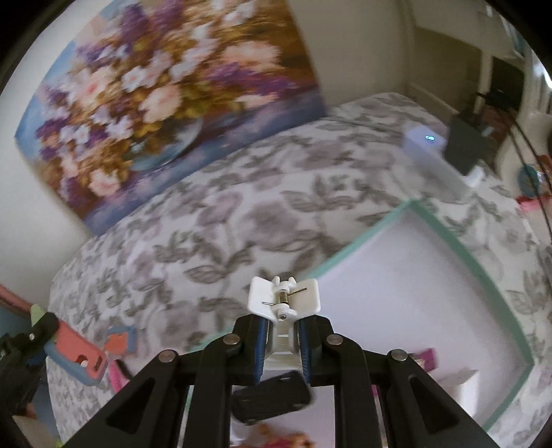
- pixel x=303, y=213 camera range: 23.6 cm
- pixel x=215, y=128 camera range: 29.9 cm
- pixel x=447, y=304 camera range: 14.2 cm
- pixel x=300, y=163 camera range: 27.5 cm
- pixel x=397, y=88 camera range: 34.0 cm
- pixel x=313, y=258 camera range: 20.9 cm
